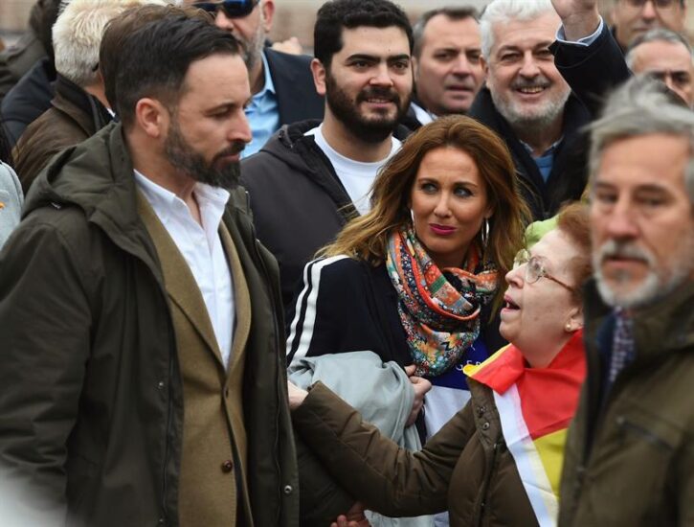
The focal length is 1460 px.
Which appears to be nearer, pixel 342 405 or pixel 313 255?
pixel 342 405

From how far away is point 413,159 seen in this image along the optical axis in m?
5.09

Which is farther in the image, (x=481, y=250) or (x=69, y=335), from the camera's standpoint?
(x=481, y=250)

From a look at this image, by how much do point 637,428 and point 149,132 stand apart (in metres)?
1.90

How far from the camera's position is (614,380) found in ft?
9.06

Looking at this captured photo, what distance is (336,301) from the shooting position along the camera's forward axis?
4.74m

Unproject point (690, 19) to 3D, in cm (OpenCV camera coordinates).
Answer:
(326, -231, 1382)

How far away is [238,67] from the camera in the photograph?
163 inches

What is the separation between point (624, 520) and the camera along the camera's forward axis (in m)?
2.68

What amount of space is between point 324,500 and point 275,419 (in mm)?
401

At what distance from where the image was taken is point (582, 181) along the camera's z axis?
570 cm

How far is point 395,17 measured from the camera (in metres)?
6.26

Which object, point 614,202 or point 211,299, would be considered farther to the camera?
point 211,299

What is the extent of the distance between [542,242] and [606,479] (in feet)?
4.97

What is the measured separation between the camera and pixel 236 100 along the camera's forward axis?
13.5 feet

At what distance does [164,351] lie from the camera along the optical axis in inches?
152

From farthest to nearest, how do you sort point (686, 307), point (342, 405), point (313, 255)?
point (313, 255) → point (342, 405) → point (686, 307)

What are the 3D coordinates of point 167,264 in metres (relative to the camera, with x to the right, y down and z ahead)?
(-0.49, 0.00, 4.00)

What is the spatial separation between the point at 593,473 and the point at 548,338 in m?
1.32

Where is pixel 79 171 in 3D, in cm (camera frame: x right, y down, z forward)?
(-73, -25, 397)

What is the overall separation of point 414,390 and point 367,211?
118 cm

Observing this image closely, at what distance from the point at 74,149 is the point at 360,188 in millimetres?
2034

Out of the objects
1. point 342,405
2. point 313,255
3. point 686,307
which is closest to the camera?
point 686,307
